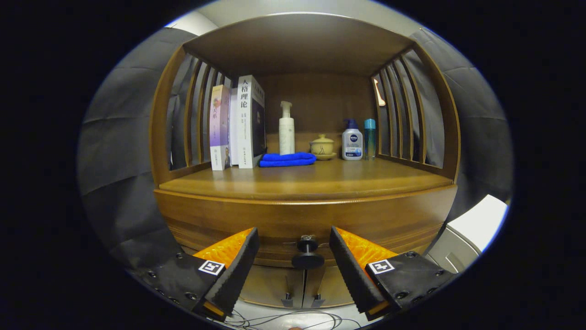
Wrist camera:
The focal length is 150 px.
[request] Give the 3D distance separating the point at (243, 159) and the point at (253, 234). Give it in inches. Reply in plain English.
[reply] Estimated: 9.0 in.
[request] From the camera's point of view, is the point at (253, 234) more than 8.4 in away?
[reply] No.
[request] Answer this for the image: the point at (299, 172) closer to the camera than the point at (304, 160)?
[reply] Yes.
[request] What distance is there between the point at (377, 142) and the point at (391, 127) (inches)? Reply in plain English.
[reply] Approximately 4.3 in.
[request] Estimate, in the real 3D scene, the distance from the point at (353, 82) to the point at (299, 172). Give it in inches. Reply in plain English.
[reply] I get 18.2 in.
